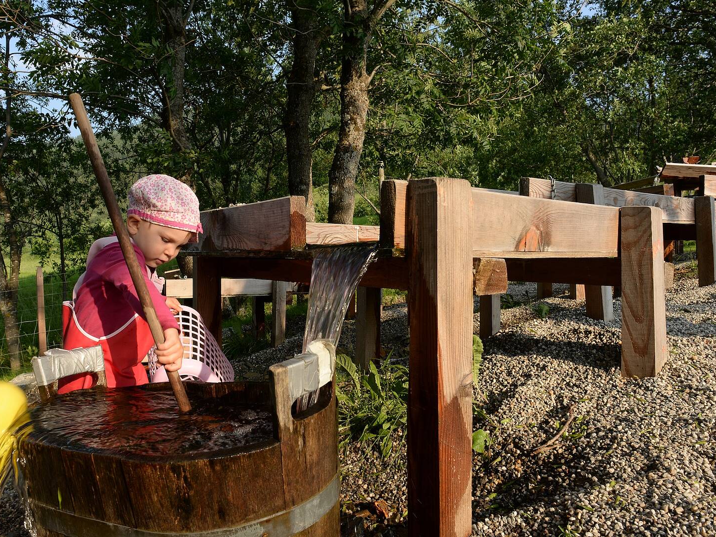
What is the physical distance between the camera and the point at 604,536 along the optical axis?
7.04 feet

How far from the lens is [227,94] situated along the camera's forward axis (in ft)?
39.4

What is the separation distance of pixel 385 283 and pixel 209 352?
126 centimetres

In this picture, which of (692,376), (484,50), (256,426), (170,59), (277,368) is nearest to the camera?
(277,368)

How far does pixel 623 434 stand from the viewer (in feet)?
9.24

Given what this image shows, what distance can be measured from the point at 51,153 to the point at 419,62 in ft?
30.4

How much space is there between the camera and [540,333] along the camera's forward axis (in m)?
4.72

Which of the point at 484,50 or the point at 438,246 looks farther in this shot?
the point at 484,50

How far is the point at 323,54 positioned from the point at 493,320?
8.44 metres

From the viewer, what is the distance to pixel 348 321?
7700 millimetres

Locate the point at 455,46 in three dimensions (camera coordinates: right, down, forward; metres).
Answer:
(1.92, -4.39, 10.47)

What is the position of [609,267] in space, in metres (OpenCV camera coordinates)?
(1.78, -0.01, 3.80)

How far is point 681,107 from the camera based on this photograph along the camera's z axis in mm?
17314

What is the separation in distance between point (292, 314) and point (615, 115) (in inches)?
498

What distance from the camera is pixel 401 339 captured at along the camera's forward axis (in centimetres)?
603

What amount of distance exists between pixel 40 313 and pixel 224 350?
2629mm

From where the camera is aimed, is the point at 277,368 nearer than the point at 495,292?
Yes

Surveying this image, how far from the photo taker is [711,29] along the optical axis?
15.8 meters

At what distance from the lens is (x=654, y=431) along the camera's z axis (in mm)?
2806

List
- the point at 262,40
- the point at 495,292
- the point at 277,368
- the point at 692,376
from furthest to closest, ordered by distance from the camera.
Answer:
the point at 262,40 > the point at 692,376 > the point at 495,292 > the point at 277,368

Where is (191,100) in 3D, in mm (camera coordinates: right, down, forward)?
(-4093, -4110, 12705)

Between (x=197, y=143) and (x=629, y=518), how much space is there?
12.1 m

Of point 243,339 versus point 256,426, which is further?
point 243,339
